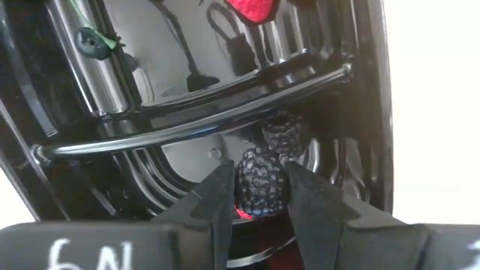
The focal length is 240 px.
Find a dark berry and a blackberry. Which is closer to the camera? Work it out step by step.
Dark berry: pixel (92, 47), depth ≈ 13.4 cm
Blackberry: pixel (260, 184), depth ≈ 9.8 cm
Compare the depths: 9.8 < 13.4
Closer: blackberry
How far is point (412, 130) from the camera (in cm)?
12.5
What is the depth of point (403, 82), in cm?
12.0
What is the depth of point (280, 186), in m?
0.10
